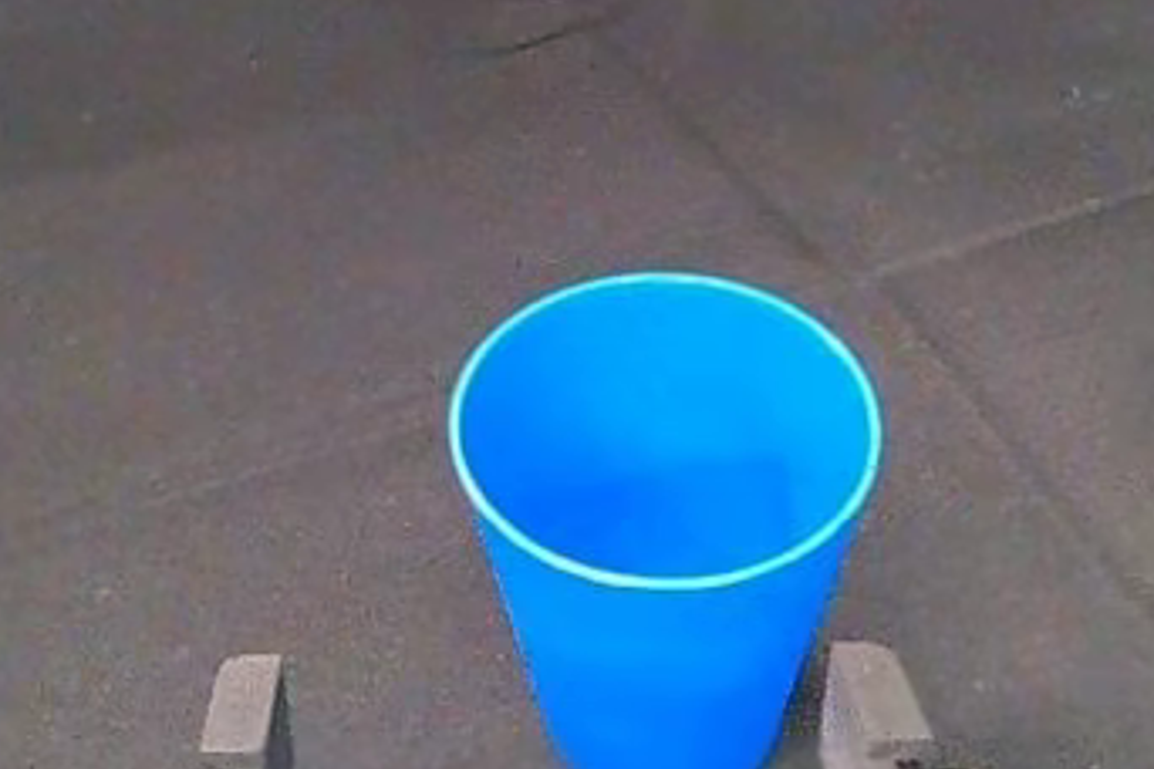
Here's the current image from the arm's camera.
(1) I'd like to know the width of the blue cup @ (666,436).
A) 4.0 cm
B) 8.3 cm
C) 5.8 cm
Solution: C
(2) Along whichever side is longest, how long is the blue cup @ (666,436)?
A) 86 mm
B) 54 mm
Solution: A
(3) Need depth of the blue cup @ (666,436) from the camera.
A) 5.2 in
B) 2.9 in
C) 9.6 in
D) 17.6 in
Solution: C
